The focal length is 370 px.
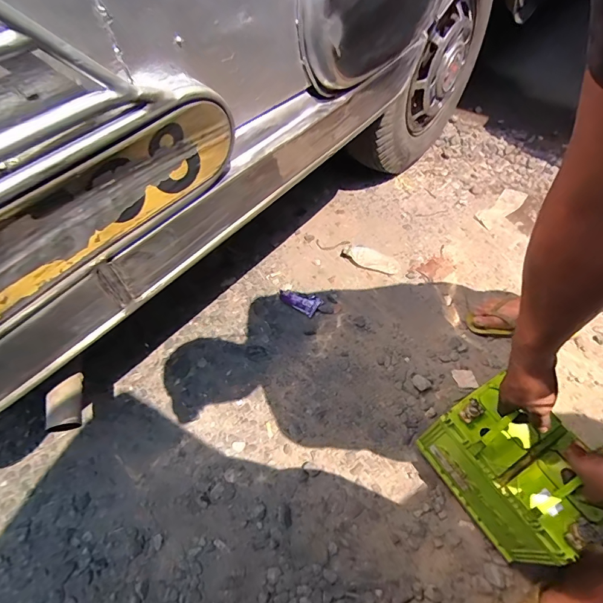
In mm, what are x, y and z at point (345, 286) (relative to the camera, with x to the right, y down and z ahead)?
(135, -46, 1151)

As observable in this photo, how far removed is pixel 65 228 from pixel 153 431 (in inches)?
22.78

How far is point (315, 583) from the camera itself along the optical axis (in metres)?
0.69

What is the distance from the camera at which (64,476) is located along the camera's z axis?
82.0 centimetres

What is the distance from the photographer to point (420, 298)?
1.10m

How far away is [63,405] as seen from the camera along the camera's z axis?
24.69 inches

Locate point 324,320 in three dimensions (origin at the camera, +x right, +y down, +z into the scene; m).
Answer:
(0.066, 0.054, 1.065)

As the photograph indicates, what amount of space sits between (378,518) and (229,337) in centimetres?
56.9

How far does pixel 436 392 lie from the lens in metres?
0.92

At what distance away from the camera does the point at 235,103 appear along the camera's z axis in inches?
23.82

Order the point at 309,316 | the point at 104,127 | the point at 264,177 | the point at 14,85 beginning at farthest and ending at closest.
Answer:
the point at 309,316 > the point at 264,177 > the point at 104,127 > the point at 14,85

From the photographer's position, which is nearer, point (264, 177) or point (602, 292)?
point (602, 292)

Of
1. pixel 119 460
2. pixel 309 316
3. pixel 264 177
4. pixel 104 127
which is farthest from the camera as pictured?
pixel 309 316

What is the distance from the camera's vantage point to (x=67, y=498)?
794 mm

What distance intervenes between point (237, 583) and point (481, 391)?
581 mm

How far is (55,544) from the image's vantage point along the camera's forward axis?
0.74 m

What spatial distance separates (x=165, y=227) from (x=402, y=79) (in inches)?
28.44

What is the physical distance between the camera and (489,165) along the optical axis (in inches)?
58.36

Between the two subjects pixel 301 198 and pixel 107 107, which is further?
pixel 301 198

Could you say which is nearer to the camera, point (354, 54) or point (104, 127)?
point (104, 127)

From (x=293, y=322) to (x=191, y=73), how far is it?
2.223 feet

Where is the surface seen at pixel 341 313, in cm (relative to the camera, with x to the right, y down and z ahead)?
(11.4, 3.6, 107.2)

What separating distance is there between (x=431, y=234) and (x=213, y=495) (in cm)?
102.0
